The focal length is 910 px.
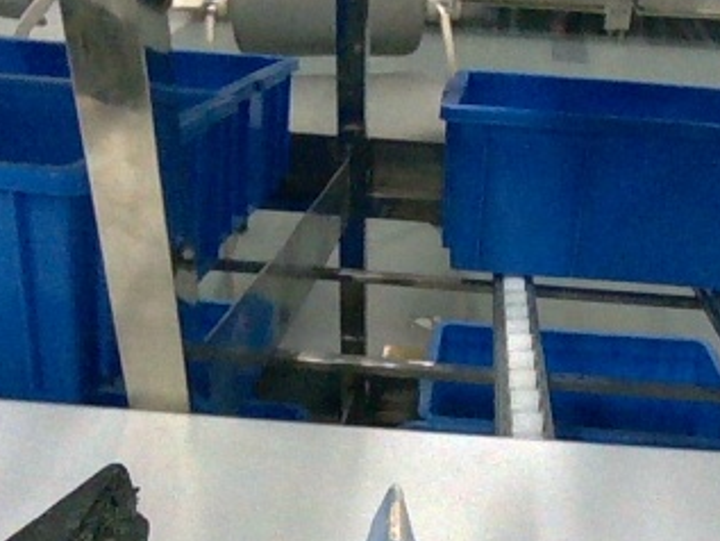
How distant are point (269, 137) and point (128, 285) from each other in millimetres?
629

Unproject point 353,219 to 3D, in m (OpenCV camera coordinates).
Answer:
(-0.005, -0.067, 1.223)

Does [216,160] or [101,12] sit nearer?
[101,12]

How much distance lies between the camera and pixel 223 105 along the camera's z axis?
2.730ft

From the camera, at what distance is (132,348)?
0.52 m

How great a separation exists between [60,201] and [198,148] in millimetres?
247

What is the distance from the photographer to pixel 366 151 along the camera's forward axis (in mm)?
1198

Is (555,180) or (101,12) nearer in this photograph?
(101,12)

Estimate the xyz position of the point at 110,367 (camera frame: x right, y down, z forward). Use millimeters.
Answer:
(-171, 68, 647)

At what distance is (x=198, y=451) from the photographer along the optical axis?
517 mm

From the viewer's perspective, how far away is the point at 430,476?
500 mm

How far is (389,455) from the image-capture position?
513mm

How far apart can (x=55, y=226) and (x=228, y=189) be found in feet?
1.22

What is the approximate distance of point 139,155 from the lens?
0.46 m

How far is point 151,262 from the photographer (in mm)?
492

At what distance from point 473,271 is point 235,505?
21.28 inches

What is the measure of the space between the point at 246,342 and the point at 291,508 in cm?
23.0

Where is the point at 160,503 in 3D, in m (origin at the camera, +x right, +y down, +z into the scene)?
(-0.103, 0.123, 0.484)

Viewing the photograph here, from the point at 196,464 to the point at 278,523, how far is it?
0.07 m

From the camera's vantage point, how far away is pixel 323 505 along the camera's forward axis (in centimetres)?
48.0
